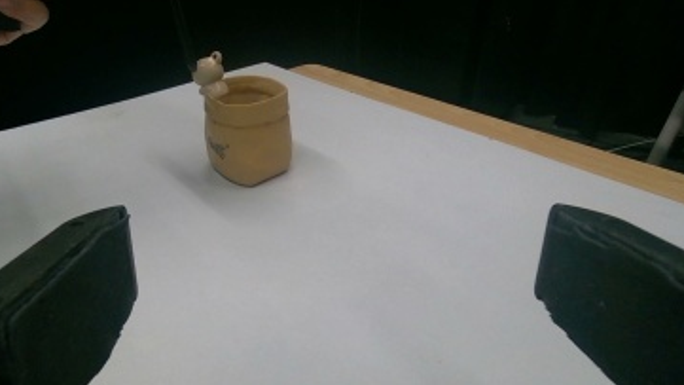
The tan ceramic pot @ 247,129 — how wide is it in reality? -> 73 mm
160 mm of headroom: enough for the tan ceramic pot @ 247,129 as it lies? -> yes
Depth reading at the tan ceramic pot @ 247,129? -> 340 mm
